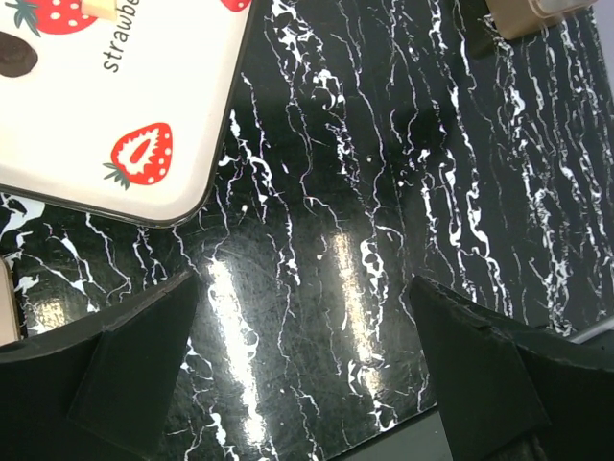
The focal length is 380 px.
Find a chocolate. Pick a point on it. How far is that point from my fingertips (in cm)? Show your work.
Where the fingertips would meet: at (303, 282), depth ≈ 14.9 cm
Chocolate: at (17, 57), depth ≈ 28.0 cm
Ahead = object depth - fingertip depth = 28.0 - 14.9 = 13.1 cm
Right of the fingertips ≈ -21.8 cm
Down from the fingertips ≈ -15.3 cm
Straight-line distance = √(ahead² + right² + down²) = √(13.1² + (-21.8)² + (-15.3)²) = 29.7 cm
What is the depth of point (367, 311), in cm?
40.0
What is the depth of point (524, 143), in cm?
53.6
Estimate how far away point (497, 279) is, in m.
0.49
